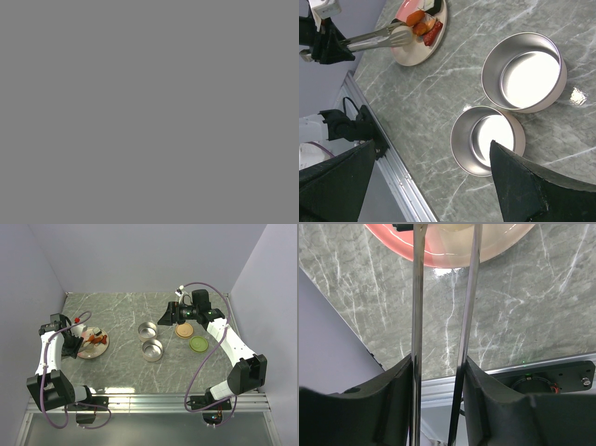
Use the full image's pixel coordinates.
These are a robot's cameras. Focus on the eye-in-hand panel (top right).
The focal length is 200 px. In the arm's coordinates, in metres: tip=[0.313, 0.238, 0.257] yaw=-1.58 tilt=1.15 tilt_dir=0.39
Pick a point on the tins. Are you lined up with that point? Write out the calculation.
Tins: pixel (525, 71)
Going straight down, the gripper lands at: (531, 145)
Error right in the picture ≈ -0.001 m
Error up in the picture ≈ 0.127 m
Picture right, in the arm's axes = (cos(yaw), sin(yaw)) = (cos(-1.58), sin(-1.58)) = (-0.009, -1.000)
Picture up, in the arm's axes = (-sin(yaw), cos(yaw)) = (1.000, -0.009)
Move = error right · picture right + error up · picture up = -0.001 · (-0.009, -1.000) + 0.127 · (1.000, -0.009) = (0.127, 0.000) m
Target = tip + move = (0.313, 0.238) + (0.127, 0.000) = (0.440, 0.238) m
Length of the move = √(0.127² + 0.000²) = 0.127 m
Lined up (within 0.02 m)? 0.127 ≥ 0.02, so no
